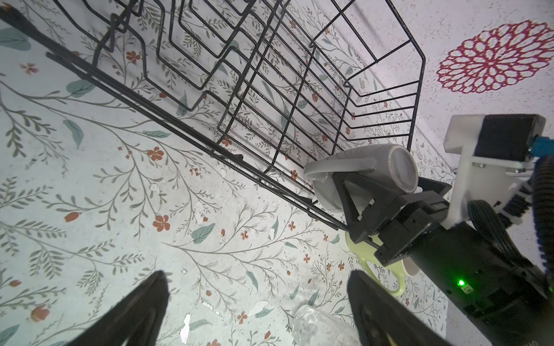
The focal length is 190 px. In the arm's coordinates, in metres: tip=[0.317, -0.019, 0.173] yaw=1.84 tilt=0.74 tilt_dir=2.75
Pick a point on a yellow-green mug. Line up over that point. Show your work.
Yellow-green mug: at (402, 268)
Spot straight below the gripper: (191, 227)
Offset right in the picture ≈ 0.292 m
Offset up in the picture ≈ -0.069 m
Picture right, in the arm's axes = (cos(yaw), sin(yaw)) = (cos(1.84), sin(1.84)) = (-0.266, 0.964)
Picture up, in the arm's axes = (-sin(yaw), cos(yaw)) = (-0.964, -0.266)
Move = offset right × picture right + offset up × picture up = 0.292 × (-0.266, 0.964) + (-0.069) × (-0.964, -0.266) = (-0.011, 0.300) m
New position = tip + move = (0.317, -0.019) + (-0.011, 0.300) = (0.306, 0.281) m
Distance to move = √((-0.011)² + 0.300²) = 0.300 m
Lined up before moving (within 0.02 m)? 0.300 ≥ 0.02, so no
